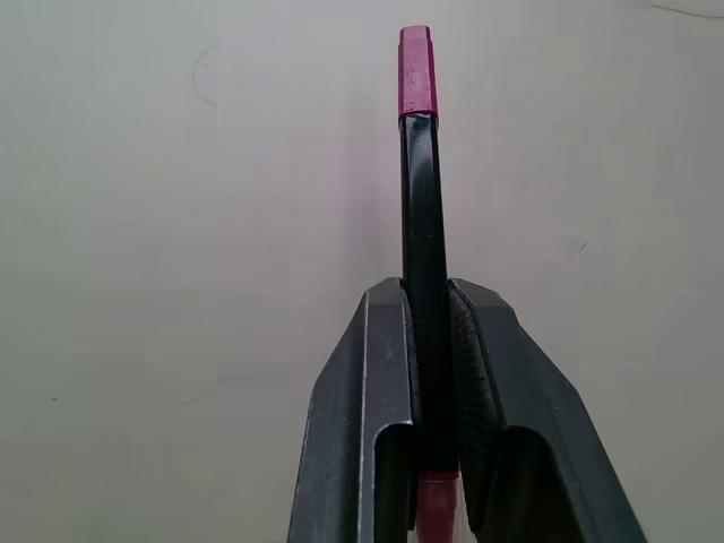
Camera-to-cap at <414, 70> range, in meters?
Answer: 0.107
camera to the marker at <416, 204> distance pls
In meters, please.
Answer: 0.091
How far is it from the marker at <416, 204> over to the cap at <414, 70>, in meters?
Answer: 0.038
Compute the depth of point <450, 516> in camera coordinates. In meters, please.
Answer: 0.078
Depth reading at point <471, 336>, in meters?
Answer: 0.072
